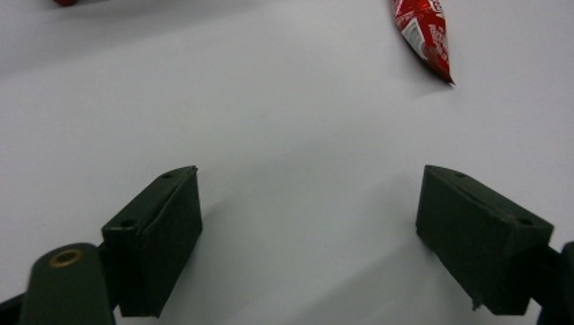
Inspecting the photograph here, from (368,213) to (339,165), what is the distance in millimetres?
23

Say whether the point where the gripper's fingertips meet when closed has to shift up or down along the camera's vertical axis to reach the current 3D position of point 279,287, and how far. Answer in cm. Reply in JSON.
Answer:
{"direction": "down", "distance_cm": 3.3}

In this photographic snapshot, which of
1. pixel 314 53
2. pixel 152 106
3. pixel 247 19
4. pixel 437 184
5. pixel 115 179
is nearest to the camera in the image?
pixel 437 184

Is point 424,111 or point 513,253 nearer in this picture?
point 513,253

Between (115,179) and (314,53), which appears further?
(314,53)

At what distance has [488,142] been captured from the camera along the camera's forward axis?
0.420 ft

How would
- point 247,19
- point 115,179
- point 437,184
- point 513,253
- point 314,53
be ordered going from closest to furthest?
point 513,253 < point 437,184 < point 115,179 < point 314,53 < point 247,19

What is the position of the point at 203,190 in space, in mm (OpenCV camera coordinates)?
(-31, 11, 112)

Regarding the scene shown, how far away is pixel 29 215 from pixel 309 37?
0.516 ft

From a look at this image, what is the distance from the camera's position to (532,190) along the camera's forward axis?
11.4 centimetres

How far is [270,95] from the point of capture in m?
0.143

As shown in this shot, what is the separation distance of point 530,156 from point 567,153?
0.057 feet

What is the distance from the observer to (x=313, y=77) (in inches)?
5.97

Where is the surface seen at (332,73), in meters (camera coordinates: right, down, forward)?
(0.025, -0.046, 0.154)

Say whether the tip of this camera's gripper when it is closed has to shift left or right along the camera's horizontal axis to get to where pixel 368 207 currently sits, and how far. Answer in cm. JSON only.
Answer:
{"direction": "right", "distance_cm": 2.0}

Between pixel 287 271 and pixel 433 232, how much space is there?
0.046 metres

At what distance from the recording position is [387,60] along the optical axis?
16.1 cm

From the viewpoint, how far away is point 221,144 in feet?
0.410

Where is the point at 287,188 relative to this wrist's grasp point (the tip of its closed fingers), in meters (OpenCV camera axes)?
(-0.010, 0.004, 0.000)

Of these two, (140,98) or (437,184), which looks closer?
(437,184)

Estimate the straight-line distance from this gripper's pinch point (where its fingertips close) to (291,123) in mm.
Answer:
32

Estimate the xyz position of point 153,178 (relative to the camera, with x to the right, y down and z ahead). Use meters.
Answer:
(-0.052, 0.006, 0.115)

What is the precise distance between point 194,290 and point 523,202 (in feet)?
0.404

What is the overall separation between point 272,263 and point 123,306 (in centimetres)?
4.5

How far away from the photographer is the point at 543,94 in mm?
148

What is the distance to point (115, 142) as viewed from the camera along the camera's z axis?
124mm

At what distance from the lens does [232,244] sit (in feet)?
0.327
